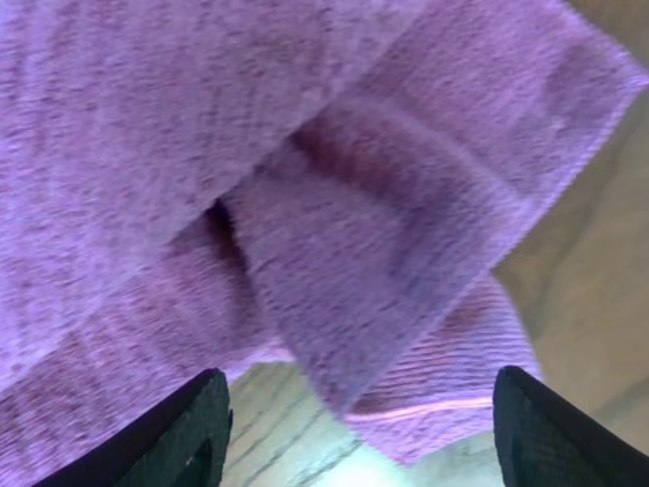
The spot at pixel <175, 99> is 5 cm above the tabletop.
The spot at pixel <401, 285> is 4 cm above the tabletop.
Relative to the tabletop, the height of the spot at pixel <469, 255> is 4 cm.
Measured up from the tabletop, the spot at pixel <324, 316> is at 4 cm.
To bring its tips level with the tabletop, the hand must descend 6 cm.
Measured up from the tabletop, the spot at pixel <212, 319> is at 3 cm.
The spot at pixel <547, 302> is 0 cm above the tabletop.
